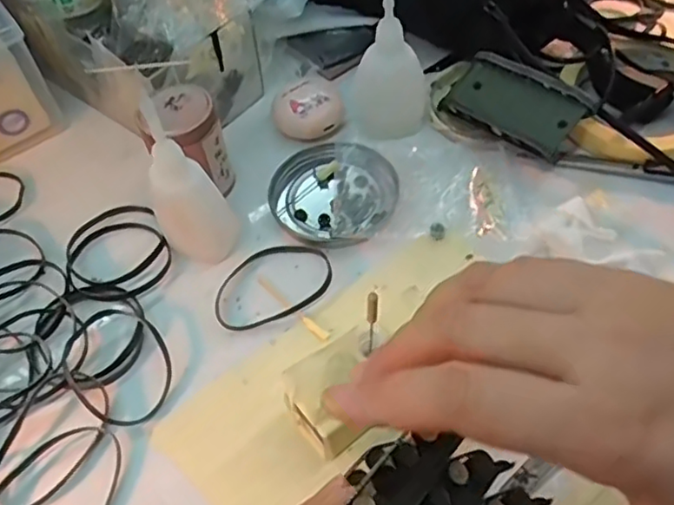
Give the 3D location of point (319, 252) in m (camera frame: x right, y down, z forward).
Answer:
(-0.010, 0.000, 0.367)

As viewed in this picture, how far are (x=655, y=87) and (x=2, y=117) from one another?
0.427m

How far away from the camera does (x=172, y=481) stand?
0.302 meters

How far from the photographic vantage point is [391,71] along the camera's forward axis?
38.1cm

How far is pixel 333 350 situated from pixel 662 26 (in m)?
0.354

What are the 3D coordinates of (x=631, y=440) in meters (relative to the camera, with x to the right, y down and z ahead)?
(0.074, 0.047, 0.158)

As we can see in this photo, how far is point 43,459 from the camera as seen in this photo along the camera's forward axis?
0.313 meters

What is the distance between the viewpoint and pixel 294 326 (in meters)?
0.343

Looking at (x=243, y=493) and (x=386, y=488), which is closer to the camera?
(x=386, y=488)

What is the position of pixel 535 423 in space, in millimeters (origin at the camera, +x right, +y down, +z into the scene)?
(52, 45, 163)

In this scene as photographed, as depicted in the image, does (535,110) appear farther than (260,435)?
Yes

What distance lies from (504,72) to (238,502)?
0.972ft

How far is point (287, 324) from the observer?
34.5 cm

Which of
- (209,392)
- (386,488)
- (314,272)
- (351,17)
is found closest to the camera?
(386,488)

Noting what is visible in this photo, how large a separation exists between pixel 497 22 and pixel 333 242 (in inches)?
7.28

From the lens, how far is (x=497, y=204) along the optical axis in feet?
1.224

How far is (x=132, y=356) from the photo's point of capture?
1.114 feet

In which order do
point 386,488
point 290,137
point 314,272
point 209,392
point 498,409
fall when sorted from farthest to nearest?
point 290,137 > point 314,272 > point 209,392 > point 386,488 > point 498,409

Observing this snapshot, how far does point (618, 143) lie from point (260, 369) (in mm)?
253

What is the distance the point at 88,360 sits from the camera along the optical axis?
343 millimetres

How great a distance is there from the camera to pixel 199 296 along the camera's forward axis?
1.184ft

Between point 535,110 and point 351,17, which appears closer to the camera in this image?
point 535,110
